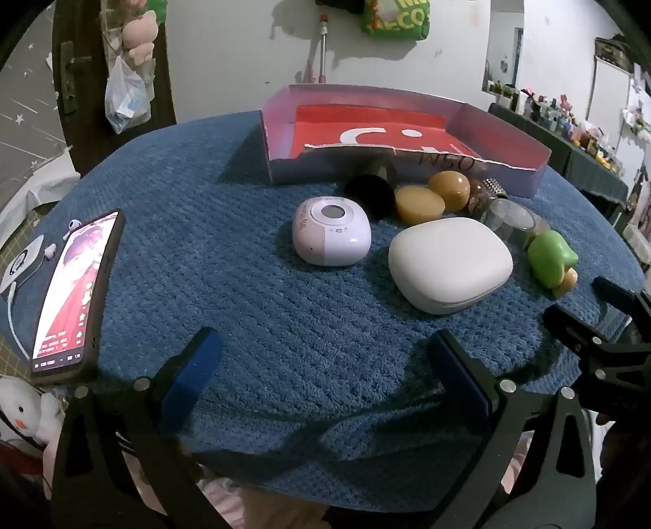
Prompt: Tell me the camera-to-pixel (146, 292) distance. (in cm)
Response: 12.5 centimetres

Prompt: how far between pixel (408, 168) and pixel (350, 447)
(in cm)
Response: 21.1 centimetres

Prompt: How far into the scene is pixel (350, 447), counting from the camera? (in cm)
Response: 7.7 centimetres

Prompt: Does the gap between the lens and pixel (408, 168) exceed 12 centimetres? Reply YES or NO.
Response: YES

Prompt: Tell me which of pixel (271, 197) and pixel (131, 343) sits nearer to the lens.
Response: pixel (131, 343)

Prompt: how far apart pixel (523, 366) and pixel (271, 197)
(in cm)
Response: 21.1 centimetres

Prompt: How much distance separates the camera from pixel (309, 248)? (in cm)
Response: 13.2 centimetres

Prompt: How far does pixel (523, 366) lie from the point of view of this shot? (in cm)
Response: 9.3 centimetres

